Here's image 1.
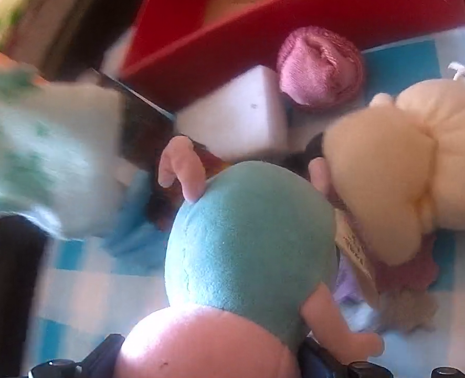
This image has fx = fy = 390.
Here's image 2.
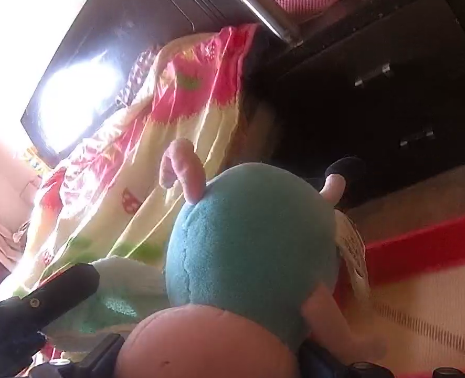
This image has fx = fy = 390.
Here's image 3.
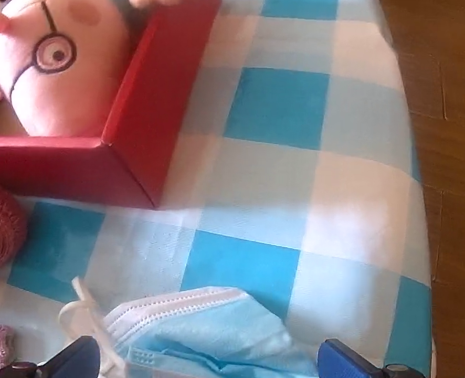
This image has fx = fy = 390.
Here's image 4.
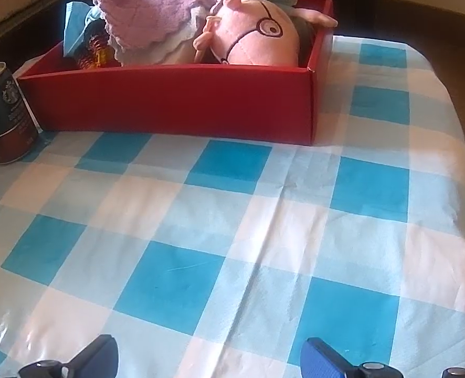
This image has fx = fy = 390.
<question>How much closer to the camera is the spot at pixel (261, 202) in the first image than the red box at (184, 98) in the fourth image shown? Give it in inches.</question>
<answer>7.8</answer>
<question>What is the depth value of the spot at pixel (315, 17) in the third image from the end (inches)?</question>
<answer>35.6</answer>
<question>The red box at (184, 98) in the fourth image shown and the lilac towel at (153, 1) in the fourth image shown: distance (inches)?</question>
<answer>4.4</answer>
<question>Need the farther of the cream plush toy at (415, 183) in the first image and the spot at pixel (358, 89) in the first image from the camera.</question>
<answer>spot at pixel (358, 89) in the first image</answer>
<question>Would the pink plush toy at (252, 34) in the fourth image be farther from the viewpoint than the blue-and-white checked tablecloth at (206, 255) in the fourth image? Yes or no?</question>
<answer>yes</answer>
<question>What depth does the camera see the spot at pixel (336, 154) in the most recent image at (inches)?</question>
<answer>11.8</answer>
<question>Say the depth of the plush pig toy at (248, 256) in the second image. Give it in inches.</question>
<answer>4.3</answer>
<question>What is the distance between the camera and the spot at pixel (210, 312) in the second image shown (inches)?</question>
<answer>4.0</answer>
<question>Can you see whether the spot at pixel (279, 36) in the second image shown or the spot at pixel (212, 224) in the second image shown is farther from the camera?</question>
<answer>spot at pixel (279, 36) in the second image shown</answer>
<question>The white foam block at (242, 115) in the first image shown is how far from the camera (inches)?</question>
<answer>10.4</answer>
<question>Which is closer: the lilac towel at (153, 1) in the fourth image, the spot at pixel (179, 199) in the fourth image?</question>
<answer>spot at pixel (179, 199) in the fourth image</answer>
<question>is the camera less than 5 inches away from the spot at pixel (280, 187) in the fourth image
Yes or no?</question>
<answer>no</answer>
